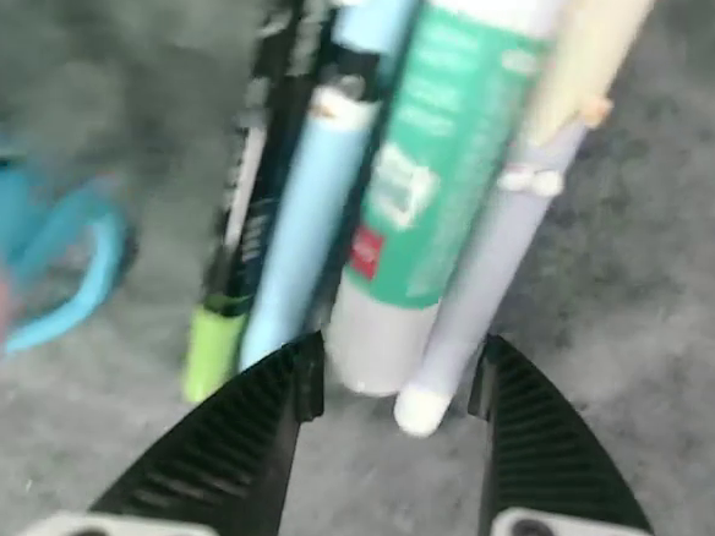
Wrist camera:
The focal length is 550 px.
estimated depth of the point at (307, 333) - 12.2 centimeters.
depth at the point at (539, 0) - 7.8 centimeters.
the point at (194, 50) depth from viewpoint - 9.9 centimeters.
